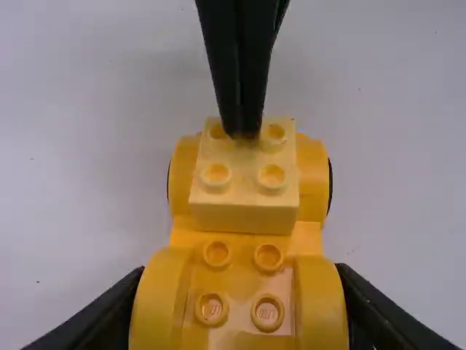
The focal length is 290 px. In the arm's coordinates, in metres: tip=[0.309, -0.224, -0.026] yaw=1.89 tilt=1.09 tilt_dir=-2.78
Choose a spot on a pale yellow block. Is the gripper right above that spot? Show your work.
Pale yellow block: pixel (245, 197)
Where the gripper would land: (240, 281)
Error right in the picture: about 0.003 m
Error up in the picture: about 0.017 m
Picture right, in the arm's axes = (cos(yaw), sin(yaw)) = (cos(1.89), sin(1.89)) = (-0.314, 0.949)
Picture up, in the arm's axes = (-sin(yaw), cos(yaw)) = (-0.949, -0.314)
Move = error right * picture right + error up * picture up = 0.003 * (-0.314, 0.949) + 0.017 * (-0.949, -0.314) = (-0.017, -0.002) m
Target = tip + move = (0.309, -0.224) + (-0.017, -0.002) = (0.292, -0.226) m
Length of the move = sqrt((-0.017)^2 + (-0.002)^2) = 0.017 m
Lined up (within 0.02 m)? 0.017 < 0.02, so yes
